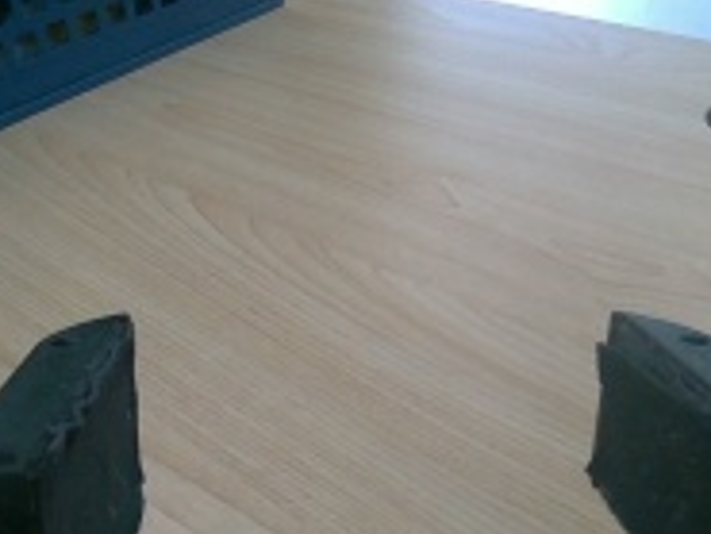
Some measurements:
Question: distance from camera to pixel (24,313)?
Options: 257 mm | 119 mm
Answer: 257 mm

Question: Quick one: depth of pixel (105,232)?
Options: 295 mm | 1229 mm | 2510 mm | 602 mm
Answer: 295 mm

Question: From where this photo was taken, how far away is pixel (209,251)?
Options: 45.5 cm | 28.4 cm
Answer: 28.4 cm

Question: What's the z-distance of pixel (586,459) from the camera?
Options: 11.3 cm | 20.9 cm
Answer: 20.9 cm

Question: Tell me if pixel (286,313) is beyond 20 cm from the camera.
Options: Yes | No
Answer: Yes

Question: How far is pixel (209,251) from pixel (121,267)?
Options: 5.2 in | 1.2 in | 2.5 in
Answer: 1.2 in

